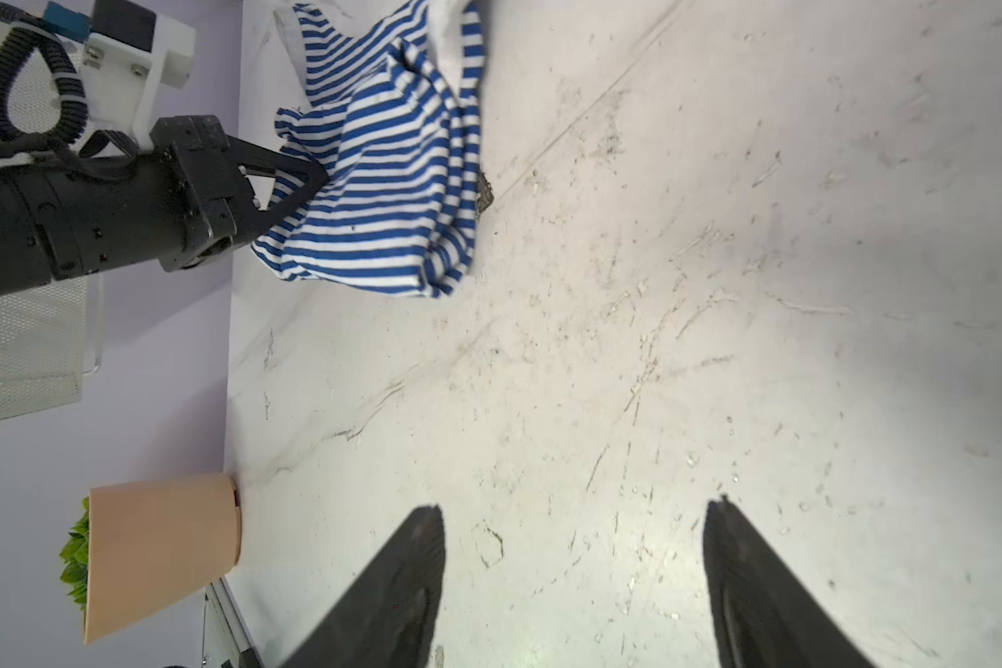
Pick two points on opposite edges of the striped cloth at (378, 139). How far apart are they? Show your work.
Real size ≈ 16.9 cm
Edges: (357, 287), (397, 10)
Apparent size = √((397 - 357)² + (287 - 10)²) = 280 px
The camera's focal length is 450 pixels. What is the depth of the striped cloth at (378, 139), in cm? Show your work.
Depth = focal length × real size / apparent size = 450 × 16.9 / 280 = 27.2 cm
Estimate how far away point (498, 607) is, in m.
0.219
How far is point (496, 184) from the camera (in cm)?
22.9
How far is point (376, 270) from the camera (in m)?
0.245
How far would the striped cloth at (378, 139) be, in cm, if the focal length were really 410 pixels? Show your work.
Depth = focal length × real size / apparent size = 410 × 16.9 / 280 = 24.7 cm
